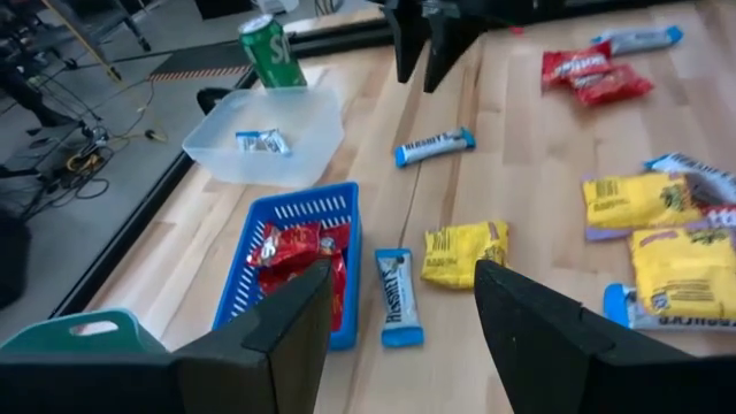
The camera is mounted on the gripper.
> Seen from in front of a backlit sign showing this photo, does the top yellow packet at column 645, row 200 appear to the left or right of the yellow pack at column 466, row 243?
right
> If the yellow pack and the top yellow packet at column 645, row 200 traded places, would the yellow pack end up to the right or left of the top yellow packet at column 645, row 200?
right
